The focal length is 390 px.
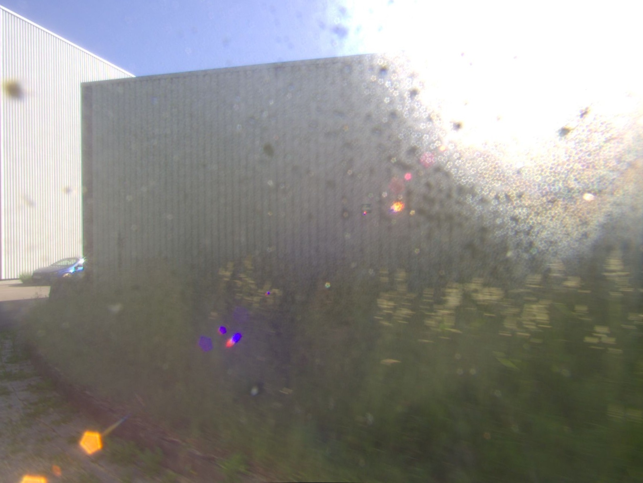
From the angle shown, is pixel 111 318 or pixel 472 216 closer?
pixel 111 318

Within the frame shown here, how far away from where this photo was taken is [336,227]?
7.92 m

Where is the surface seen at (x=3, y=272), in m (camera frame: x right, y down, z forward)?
(-17.40, 1.63, 21.22)

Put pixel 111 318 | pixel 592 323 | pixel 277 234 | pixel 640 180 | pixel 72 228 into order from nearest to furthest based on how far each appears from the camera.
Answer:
pixel 592 323 → pixel 111 318 → pixel 640 180 → pixel 277 234 → pixel 72 228

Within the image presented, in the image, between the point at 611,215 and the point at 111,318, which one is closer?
the point at 111,318

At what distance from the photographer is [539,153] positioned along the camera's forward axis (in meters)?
6.70

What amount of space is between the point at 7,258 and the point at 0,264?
1.61ft

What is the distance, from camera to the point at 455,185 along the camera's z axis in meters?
7.12

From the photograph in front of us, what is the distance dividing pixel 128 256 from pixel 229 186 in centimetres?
330

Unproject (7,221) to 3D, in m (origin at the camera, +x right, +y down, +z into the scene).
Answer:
(-17.34, -1.05, 21.45)

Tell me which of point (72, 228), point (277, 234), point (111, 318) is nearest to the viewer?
point (111, 318)

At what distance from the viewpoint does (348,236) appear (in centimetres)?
781

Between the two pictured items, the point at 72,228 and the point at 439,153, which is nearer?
the point at 439,153

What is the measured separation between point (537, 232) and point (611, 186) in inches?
49.0

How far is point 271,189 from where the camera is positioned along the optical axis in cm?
843

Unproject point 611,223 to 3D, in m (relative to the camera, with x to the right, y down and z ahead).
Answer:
(4.61, -0.28, 6.39)

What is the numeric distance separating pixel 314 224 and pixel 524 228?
3811 mm

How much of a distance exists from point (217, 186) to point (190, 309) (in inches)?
201

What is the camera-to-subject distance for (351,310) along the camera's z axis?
16.0 ft

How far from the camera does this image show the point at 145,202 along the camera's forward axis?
31.4 feet

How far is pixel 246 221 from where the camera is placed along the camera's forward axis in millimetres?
8594

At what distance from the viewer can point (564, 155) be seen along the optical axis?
21.5 feet

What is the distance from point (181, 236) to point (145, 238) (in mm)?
1037
